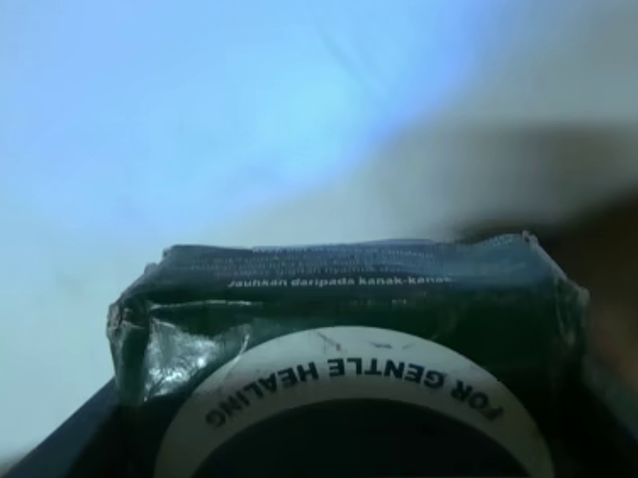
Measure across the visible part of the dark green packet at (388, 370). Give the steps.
Real span ~ 6.1 cm
Edge pixels: (116, 374), (583, 368)
Apparent span = sqrt((583 - 116)**2 + (374 - 368)**2) = 467 px
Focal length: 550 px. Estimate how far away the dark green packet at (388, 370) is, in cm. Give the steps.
Depth = focal length * real span / apparent span = 550 * 6.1 / 467 = 7.2 cm
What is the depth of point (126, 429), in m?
0.071
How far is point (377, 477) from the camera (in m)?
0.071
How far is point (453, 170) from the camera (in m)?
0.238
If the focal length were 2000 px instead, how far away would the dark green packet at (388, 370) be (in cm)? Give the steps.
Depth = focal length * real span / apparent span = 2000 * 6.1 / 467 = 26.1 cm
